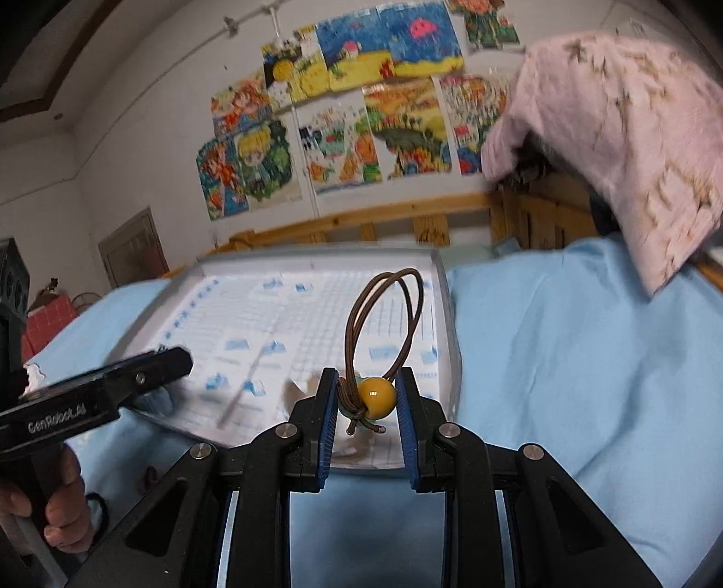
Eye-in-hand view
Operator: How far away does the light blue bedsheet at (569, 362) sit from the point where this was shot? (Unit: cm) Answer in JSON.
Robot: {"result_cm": 14.9}
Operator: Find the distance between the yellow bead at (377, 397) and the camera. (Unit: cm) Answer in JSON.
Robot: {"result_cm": 10.1}
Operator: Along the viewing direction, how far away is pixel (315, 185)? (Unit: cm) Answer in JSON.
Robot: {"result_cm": 102.9}
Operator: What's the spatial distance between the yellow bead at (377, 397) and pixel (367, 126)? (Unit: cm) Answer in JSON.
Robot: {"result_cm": 102.0}
